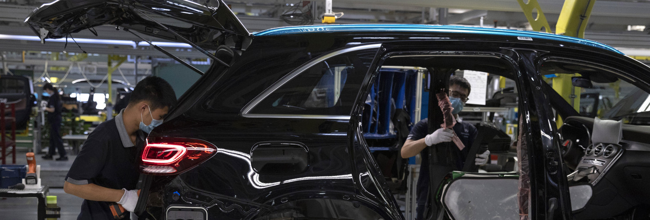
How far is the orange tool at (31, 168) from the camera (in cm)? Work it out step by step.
Edge pixels: (31, 152), (31, 184)
True size parallel to the image plane ≈ 27.4 cm
Apparent size = 184 - 152 = 32 px
Focal length ≈ 430 px
Distance = focal length · true size / apparent size = 430 · 27.4 / 32 = 368.2 cm
